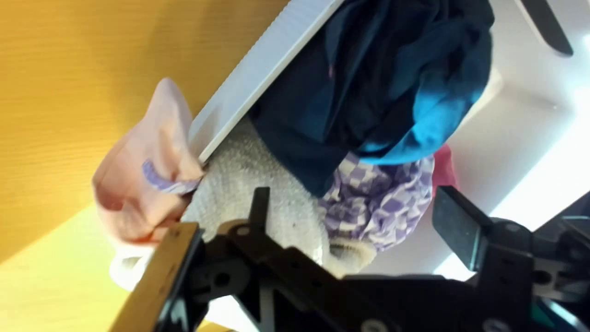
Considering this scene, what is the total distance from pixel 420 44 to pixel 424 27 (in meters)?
0.011

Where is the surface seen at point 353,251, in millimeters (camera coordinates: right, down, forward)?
(55, 81, 319)

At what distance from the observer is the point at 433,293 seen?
90 millimetres

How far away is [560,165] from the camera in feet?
1.112

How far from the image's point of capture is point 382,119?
0.755ft

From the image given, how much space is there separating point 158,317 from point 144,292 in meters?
0.011

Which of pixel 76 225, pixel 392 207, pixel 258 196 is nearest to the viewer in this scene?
pixel 258 196

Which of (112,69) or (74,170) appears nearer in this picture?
(112,69)

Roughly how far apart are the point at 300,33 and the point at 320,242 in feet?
0.485

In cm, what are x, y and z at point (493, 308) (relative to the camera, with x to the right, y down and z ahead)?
(4.3, 3.1, 7.3)

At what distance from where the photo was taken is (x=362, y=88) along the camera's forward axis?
222 millimetres

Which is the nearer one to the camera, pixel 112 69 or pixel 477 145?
pixel 112 69

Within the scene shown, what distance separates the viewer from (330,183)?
250 mm

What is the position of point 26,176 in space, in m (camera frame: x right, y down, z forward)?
(-0.307, 0.011, 0.388)

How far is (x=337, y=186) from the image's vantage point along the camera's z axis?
0.932 feet

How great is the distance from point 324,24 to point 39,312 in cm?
57.3

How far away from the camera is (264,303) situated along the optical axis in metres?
0.100

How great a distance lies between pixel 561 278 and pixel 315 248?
0.532ft

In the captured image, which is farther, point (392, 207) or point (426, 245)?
point (426, 245)

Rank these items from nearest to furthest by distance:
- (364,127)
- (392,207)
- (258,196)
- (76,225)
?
(258,196) < (364,127) < (392,207) < (76,225)

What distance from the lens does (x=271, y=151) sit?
0.786 ft

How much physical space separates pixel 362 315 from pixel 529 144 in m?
0.378

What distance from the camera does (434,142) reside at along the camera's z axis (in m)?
0.234
